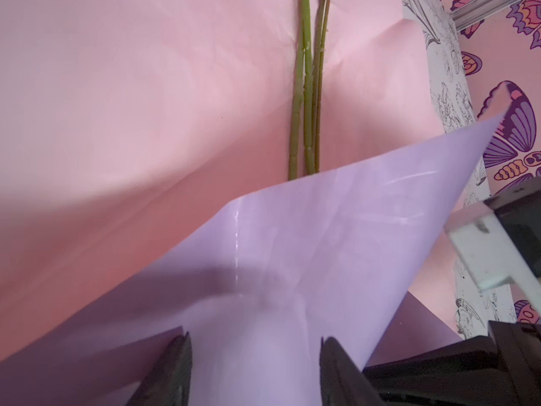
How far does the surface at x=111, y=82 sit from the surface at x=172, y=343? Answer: 4 in
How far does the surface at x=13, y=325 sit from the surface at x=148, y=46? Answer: 4 in
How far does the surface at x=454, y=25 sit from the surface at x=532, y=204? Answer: 31 in
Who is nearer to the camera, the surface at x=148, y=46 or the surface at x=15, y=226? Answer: the surface at x=15, y=226
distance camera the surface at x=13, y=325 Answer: 3 in
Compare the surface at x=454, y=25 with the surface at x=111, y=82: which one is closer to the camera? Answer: the surface at x=111, y=82
